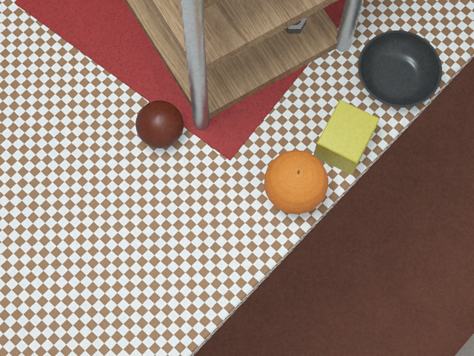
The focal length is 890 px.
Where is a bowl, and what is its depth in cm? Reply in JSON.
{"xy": [400, 68], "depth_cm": 110.1}
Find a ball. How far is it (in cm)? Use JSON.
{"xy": [159, 124], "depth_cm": 101.9}
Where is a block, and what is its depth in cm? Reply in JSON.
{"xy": [346, 136], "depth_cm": 102.6}
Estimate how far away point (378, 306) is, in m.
1.77
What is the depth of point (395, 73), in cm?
109.9
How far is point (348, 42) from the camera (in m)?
1.09
